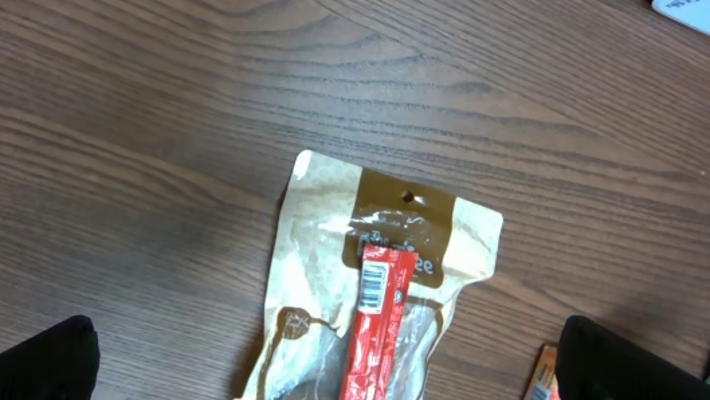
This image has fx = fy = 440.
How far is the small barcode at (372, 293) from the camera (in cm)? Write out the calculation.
True span ≈ 3.3 cm
Endpoints: (370, 313), (376, 261)
Apparent span = √((376 - 370)² + (313 - 261)²) = 52 px
Distance = focal length × true span / apparent span = 440 × 3.3 / 52 = 27.9 cm
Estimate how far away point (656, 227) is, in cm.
33.6
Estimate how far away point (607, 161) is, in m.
0.319
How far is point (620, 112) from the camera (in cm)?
31.4
